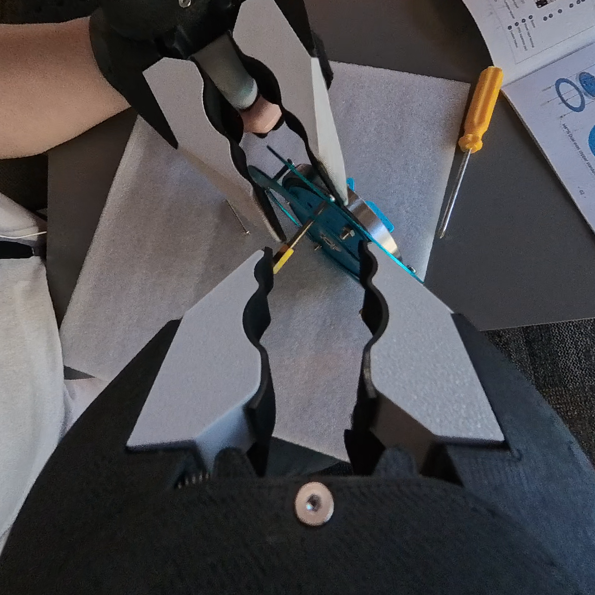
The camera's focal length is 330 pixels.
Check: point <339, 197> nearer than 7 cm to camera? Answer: nope
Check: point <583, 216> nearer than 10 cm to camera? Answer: nope
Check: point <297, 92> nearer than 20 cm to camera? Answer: yep
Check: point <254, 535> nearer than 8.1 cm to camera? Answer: yep
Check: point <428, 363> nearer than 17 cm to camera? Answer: yep
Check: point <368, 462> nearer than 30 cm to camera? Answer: yep
